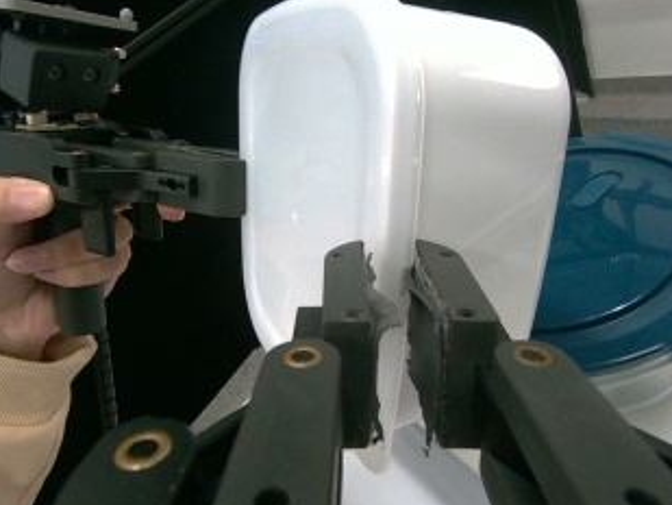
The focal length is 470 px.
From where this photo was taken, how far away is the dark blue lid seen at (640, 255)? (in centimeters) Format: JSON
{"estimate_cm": 18.8}
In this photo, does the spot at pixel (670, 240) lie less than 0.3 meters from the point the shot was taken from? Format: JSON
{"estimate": true}
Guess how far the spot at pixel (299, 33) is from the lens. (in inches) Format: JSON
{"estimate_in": 6.1}
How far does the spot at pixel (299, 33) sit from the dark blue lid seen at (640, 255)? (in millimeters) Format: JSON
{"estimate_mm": 158}
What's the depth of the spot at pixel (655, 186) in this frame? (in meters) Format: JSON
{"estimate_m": 0.206}
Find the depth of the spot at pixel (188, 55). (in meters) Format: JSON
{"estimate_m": 1.046}
